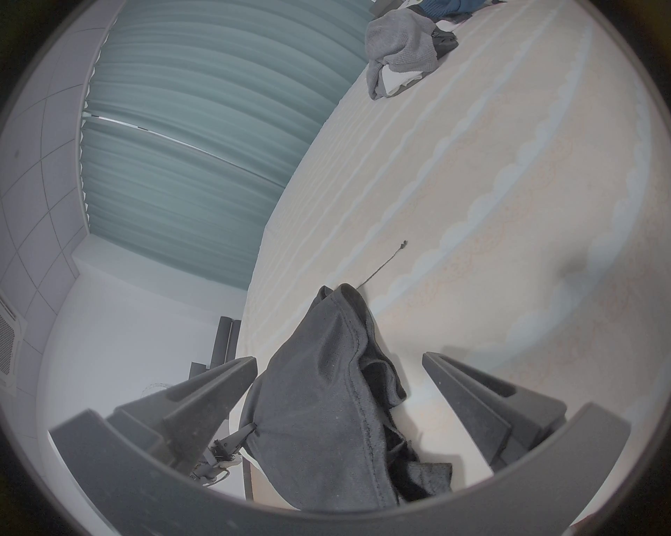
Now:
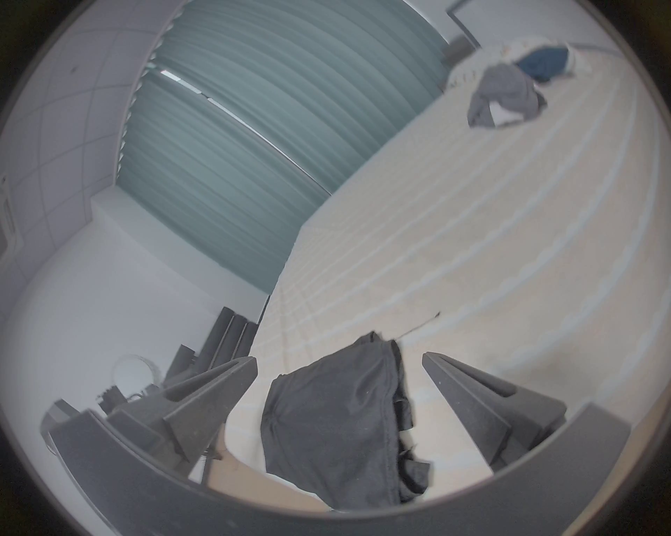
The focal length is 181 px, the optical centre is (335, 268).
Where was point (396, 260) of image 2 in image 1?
[292, 283]
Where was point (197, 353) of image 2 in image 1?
[208, 365]
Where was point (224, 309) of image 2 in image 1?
[222, 318]
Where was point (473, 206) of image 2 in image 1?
[341, 221]
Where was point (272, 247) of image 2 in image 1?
[248, 250]
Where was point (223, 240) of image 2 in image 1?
[202, 255]
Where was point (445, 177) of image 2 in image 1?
[336, 177]
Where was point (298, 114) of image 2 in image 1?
[233, 118]
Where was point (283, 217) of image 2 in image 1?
[250, 221]
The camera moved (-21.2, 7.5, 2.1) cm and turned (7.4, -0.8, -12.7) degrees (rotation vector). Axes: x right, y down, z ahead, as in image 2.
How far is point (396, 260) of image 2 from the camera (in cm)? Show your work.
Match in image 1: (292, 283)
Lens distortion: small
Corrected for the turn = (292, 283) rotated by (-7.4, 0.8, 12.7) degrees = (289, 297)
Shift in x = 289 - 396 = -107 px
Pixels from centre = 289 - 335 = -46 px
Depth = (focal length * move right - pixels from centre * move ahead) / shift = (181 * (-21.2) - (-46) * 2.1) / (-107) = (-3837.2 - (-96.6)) / (-107) = -3740.6 / (-107) = 35.0 cm
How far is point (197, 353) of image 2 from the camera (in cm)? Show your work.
Match in image 1: (208, 365)
Lens distortion: too large to triangulate
Depth by eye ~ 156.7 cm
